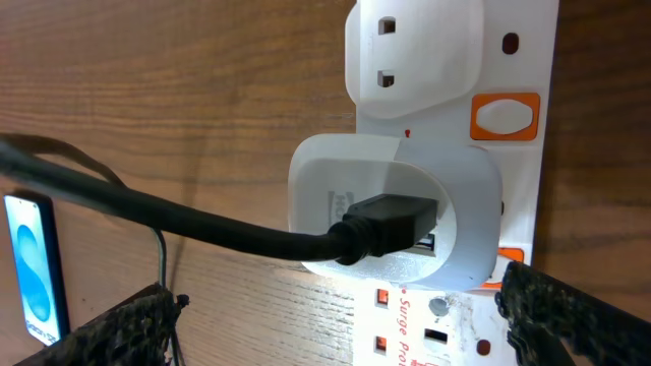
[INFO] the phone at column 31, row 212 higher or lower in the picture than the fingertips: higher
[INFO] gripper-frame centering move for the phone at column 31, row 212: left: 0.27 meters, down: 0.08 meters
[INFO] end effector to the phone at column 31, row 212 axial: 0.19 meters
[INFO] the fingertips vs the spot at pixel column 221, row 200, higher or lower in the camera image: lower
